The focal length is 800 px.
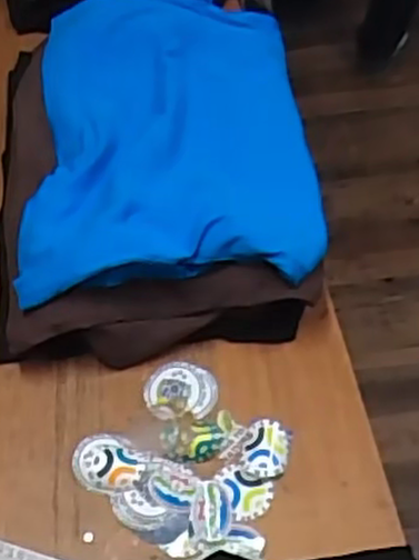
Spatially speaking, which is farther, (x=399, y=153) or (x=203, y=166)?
(x=399, y=153)

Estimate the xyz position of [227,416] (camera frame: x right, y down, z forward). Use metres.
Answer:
(0.017, 0.134, 0.801)

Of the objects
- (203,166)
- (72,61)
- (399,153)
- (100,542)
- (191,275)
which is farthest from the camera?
(399,153)

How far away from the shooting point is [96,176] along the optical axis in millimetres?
877

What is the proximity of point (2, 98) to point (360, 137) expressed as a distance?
4.223 ft

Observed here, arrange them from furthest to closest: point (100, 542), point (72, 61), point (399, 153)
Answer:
point (399, 153) > point (72, 61) > point (100, 542)

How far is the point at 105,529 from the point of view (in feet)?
2.426

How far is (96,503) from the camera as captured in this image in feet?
2.468

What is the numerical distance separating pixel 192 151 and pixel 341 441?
0.372 meters

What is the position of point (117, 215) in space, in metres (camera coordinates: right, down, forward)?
(-0.096, -0.067, 0.822)

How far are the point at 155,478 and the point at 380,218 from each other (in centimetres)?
137.1

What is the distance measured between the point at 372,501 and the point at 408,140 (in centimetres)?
159.7

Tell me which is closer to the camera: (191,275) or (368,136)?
(191,275)

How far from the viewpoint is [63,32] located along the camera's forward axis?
1.061 metres

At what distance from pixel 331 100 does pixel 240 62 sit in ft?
4.100

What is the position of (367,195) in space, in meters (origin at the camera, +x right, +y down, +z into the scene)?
(0.398, -0.217, 2.040)

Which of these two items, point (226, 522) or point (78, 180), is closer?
point (226, 522)

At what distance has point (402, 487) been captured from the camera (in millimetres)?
1576

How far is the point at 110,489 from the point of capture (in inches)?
29.50

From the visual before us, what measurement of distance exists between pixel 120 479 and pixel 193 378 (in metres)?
0.131

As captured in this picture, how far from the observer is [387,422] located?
166.6 cm

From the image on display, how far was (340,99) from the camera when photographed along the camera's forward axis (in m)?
2.282

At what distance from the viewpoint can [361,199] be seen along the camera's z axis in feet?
6.625
